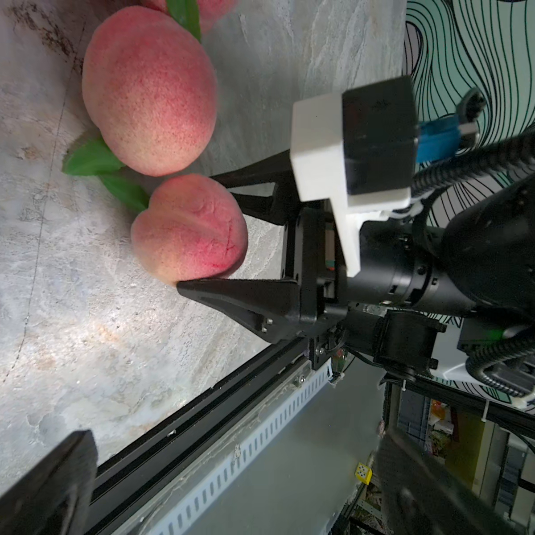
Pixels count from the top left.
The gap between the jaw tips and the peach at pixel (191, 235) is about 4.7 in.
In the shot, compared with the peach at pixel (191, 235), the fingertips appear lower.
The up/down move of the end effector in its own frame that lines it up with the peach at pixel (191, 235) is 0.9 in up.
